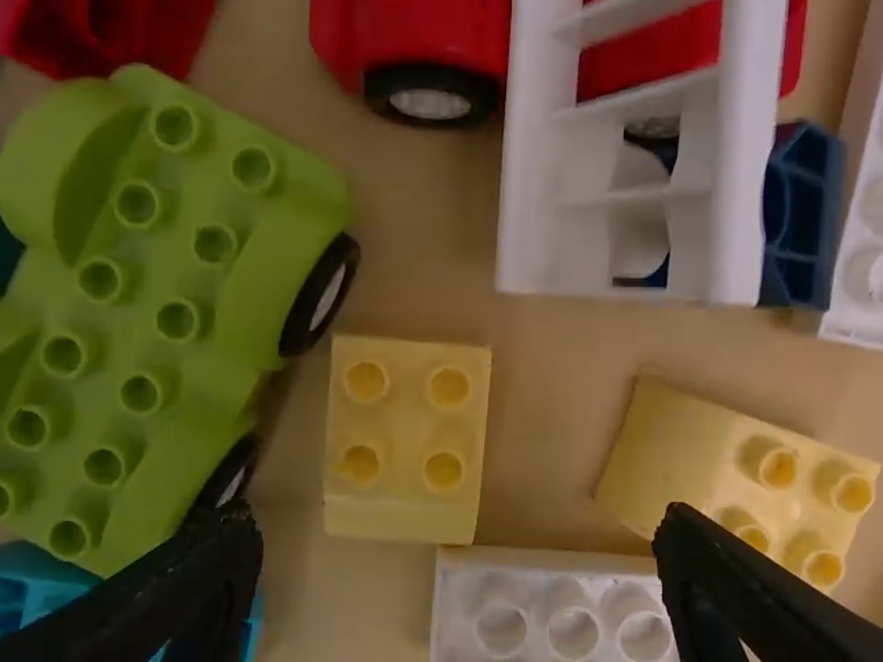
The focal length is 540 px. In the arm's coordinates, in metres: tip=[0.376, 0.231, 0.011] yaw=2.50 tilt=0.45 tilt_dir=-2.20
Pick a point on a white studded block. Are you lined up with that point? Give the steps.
White studded block: at (552, 615)
Where the gripper would land: (456, 505)
Gap right in the picture ≈ 0.021 m
Gap up in the picture ≈ -0.028 m
Picture right, in the arm's axes = (cos(yaw), sin(yaw)) = (cos(2.50), sin(2.50)) = (-0.801, 0.598)
Picture up, in the arm's axes = (-sin(yaw), cos(yaw)) = (-0.598, -0.801)
Move = gap right * picture right + gap up * picture up = 0.021 * (-0.801, 0.598) + (-0.028) * (-0.598, -0.801) = (0.000, 0.035) m
Target = tip + move = (0.376, 0.231) + (0.000, 0.035) = (0.376, 0.266) m
Distance to move = sqrt(0.000^2 + 0.035^2) = 0.035 m
Lined up (within 0.02 m)? 0.035 >= 0.02, so no
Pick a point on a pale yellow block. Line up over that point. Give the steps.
Pale yellow block: at (407, 440)
Where the gripper would land: (456, 505)
Gap right in the picture ≈ -0.010 m
Gap up in the picture ≈ 0.013 m
Picture right, in the arm's axes = (cos(yaw), sin(yaw)) = (cos(2.50), sin(2.50)) = (-0.801, 0.598)
Picture up, in the arm's axes = (-sin(yaw), cos(yaw)) = (-0.598, -0.801)
Move = gap right * picture right + gap up * picture up = -0.010 * (-0.801, 0.598) + 0.013 * (-0.598, -0.801) = (0.000, -0.016) m
Target = tip + move = (0.376, 0.231) + (0.000, -0.016) = (0.376, 0.215) m
Distance to move = sqrt(0.000^2 + (-0.016)^2) = 0.016 m
Lined up before moving (within 0.02 m)? 0.016 < 0.02, so yes
